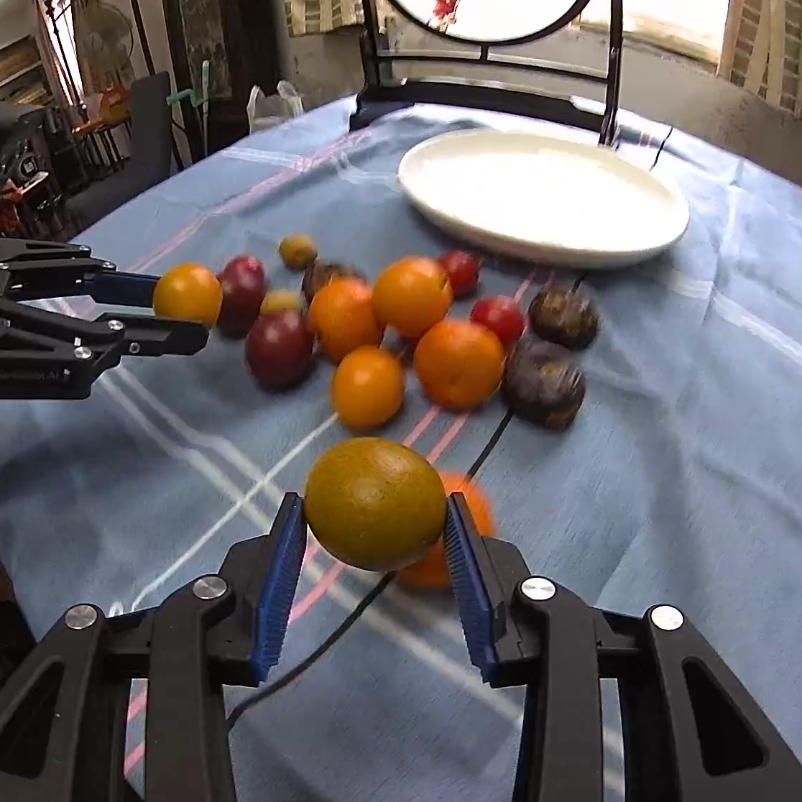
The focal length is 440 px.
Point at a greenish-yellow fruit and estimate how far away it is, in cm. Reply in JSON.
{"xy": [377, 504], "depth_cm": 10.3}
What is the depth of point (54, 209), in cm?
247.3
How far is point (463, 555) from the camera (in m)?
0.089
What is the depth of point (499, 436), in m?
0.209
